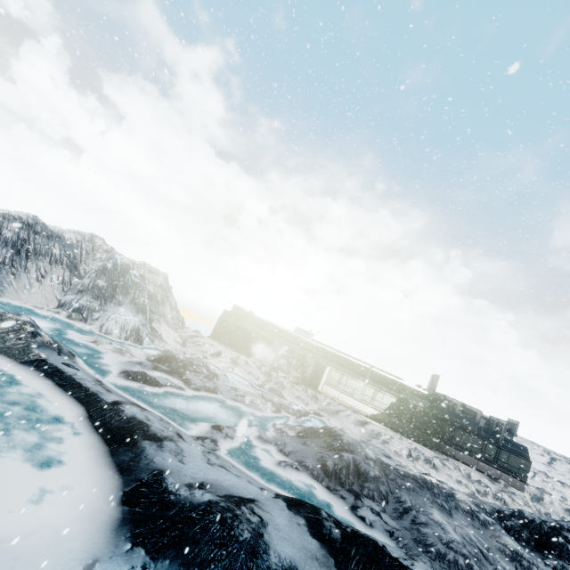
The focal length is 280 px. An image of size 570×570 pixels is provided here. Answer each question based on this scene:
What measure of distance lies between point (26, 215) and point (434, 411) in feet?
120

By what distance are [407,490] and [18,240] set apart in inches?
1069

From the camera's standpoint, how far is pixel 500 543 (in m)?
11.9

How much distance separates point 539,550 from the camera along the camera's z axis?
13.0m

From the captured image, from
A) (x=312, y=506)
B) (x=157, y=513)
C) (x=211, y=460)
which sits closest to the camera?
(x=157, y=513)

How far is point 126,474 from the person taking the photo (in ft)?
23.2

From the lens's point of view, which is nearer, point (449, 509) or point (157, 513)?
point (157, 513)

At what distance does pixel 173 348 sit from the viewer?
2305cm

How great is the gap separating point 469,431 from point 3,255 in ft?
126

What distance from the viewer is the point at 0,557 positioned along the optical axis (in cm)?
439

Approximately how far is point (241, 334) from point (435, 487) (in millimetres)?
23664

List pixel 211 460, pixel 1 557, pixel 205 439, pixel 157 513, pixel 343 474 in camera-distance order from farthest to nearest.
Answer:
pixel 343 474, pixel 205 439, pixel 211 460, pixel 157 513, pixel 1 557

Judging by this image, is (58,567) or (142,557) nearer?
(58,567)

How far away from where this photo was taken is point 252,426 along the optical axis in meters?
14.9

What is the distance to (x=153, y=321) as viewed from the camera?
2619cm

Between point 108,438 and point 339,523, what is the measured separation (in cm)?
702

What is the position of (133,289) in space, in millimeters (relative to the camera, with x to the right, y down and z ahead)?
(-13620, 439, 25562)

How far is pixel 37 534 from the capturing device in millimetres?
4996

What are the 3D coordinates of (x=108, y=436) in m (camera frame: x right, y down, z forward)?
(-5.07, 4.36, 8.18)

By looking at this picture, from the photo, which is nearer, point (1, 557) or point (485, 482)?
point (1, 557)

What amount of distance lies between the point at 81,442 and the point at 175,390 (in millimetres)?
6949

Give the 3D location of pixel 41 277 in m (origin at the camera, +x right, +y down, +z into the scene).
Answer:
(-17.21, -0.53, 20.14)

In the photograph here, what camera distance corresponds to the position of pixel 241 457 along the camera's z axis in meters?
11.3
